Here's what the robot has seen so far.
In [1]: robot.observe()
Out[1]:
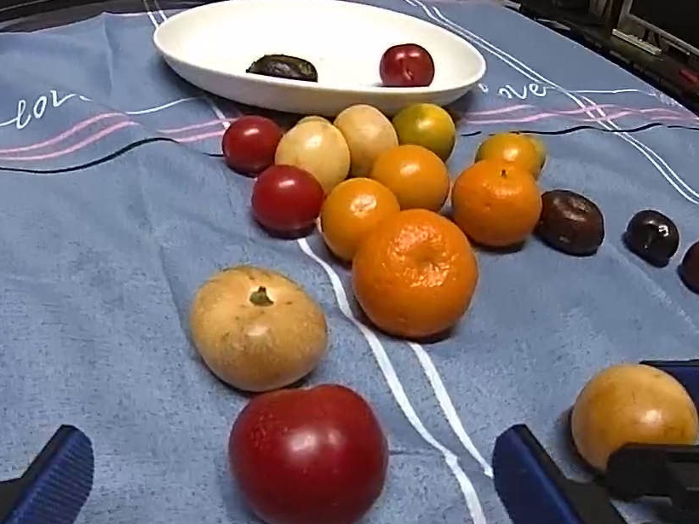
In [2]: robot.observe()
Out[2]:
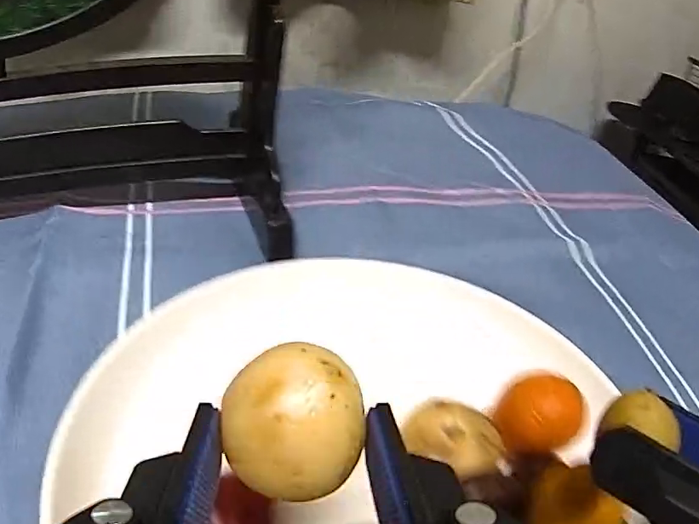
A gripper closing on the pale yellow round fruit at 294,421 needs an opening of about 3.4 centimeters.
